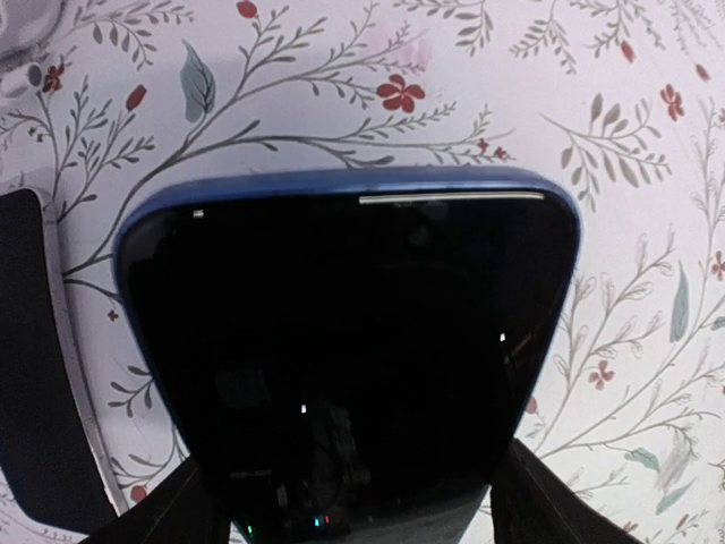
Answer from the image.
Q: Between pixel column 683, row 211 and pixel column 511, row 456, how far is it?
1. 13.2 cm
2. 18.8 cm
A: 1
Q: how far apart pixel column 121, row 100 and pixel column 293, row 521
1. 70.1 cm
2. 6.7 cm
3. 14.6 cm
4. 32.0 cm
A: 3
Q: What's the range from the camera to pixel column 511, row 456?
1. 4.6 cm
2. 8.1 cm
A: 2
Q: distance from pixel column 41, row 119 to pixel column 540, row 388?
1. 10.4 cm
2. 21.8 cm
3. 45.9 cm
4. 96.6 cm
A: 2
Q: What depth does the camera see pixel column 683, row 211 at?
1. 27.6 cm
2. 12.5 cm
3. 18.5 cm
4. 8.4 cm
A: 2
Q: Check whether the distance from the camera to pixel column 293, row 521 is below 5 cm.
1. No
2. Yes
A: 1
